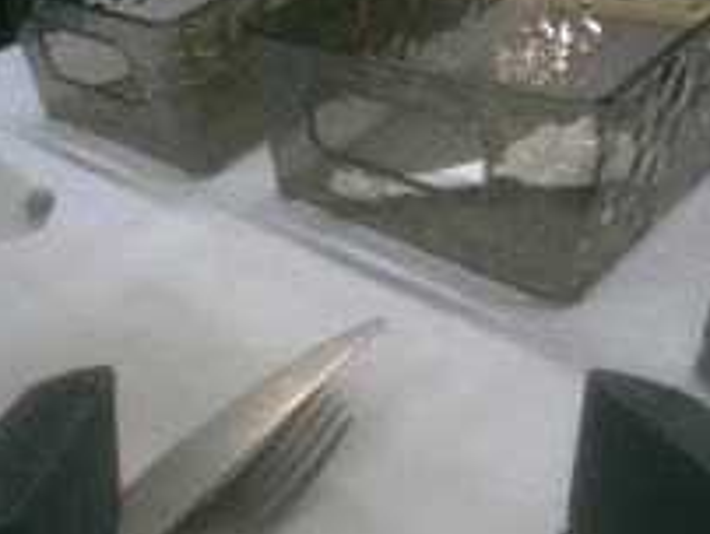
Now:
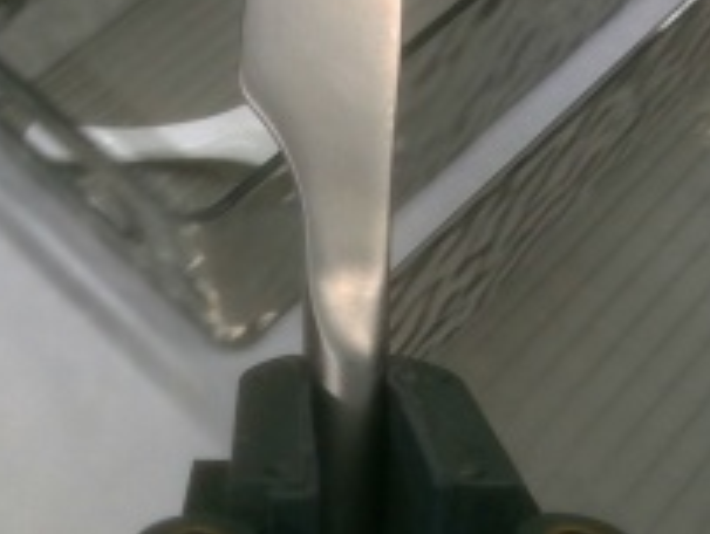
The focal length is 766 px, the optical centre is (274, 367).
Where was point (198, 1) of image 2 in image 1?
[440, 112]
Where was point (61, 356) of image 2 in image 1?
[399, 325]
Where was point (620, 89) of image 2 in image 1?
out of view
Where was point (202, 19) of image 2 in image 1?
[448, 120]
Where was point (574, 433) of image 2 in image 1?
out of view
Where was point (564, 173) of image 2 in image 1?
out of view
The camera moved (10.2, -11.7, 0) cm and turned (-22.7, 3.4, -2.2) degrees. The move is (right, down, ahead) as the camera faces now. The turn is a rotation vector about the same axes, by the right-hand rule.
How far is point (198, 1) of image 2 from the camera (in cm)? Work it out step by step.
Match in image 1: (440, 112)
Lens distortion: small
Corrected for the turn = (440, 112) rotated by (22.7, -3.4, 2.2) degrees = (447, -286)
Disparity in y = -286 - 1 = -287 px
Pixels from centre = -286 - 367 = -653 px
Depth = (focal length * move down - pixels from centre * move ahead) / disparity = (766 * (-11.7) - (-653) * 0) / (-287) = (-8962.2 - 0) / (-287) = -8962.2 / (-287) = 31.2 cm
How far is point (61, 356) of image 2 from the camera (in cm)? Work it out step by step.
Match in image 1: (399, 325)
Lens distortion: small
Corrected for the turn = (399, 325) rotated by (22.7, -3.4, 2.2) degrees = (371, 3)
Disparity in y = 3 - 356 = -353 px
Pixels from centre = 3 - 367 = -364 px
Depth = (focal length * move down - pixels from centre * move ahead) / disparity = (766 * (-11.7) - (-364) * 0) / (-353) = (-8962.2 - 0) / (-353) = -8962.2 / (-353) = 25.4 cm
